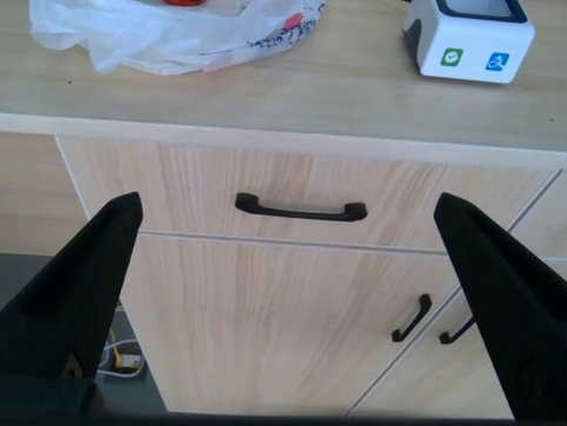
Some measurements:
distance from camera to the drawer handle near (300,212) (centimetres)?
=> 38.9 cm
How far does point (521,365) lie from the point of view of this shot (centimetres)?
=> 9.1 cm
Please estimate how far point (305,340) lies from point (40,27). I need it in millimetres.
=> 549 mm
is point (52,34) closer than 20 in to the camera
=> yes
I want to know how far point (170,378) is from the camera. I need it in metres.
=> 0.796 m
